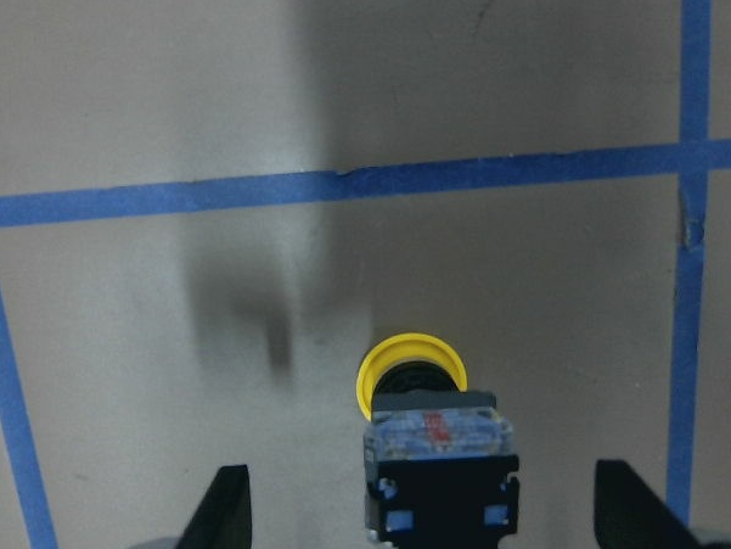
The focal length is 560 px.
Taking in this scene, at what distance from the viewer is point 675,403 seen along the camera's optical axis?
21.1cm

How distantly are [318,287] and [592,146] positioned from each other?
10.5 centimetres

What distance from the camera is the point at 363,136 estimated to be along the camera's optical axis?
18.5cm

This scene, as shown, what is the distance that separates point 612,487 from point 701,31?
0.149 metres

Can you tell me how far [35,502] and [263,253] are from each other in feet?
0.412

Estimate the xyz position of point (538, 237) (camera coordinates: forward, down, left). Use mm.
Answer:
(195, -13, -60)

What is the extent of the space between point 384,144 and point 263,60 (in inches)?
1.83

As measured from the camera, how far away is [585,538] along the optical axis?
223mm

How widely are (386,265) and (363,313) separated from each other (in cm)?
1.9

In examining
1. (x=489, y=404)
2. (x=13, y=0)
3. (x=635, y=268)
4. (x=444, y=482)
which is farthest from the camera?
(x=635, y=268)

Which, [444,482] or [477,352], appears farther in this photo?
[477,352]

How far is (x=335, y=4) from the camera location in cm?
17.6

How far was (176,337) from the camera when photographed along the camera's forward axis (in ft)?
0.648

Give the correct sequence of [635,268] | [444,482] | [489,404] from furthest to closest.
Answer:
[635,268]
[489,404]
[444,482]

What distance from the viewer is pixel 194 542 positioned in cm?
11.2

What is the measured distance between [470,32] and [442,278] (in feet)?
0.265

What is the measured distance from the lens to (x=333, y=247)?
0.632 ft

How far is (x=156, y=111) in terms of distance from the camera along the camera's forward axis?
0.181m

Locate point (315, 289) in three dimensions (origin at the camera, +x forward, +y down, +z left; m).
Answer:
(0.196, 0.005, 0.017)

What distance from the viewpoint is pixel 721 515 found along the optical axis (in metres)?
0.223

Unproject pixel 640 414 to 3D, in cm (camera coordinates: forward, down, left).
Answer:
(21.2, 5.3, -10.4)

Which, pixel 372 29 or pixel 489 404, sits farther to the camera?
pixel 372 29

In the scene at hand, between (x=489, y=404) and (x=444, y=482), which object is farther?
(x=489, y=404)
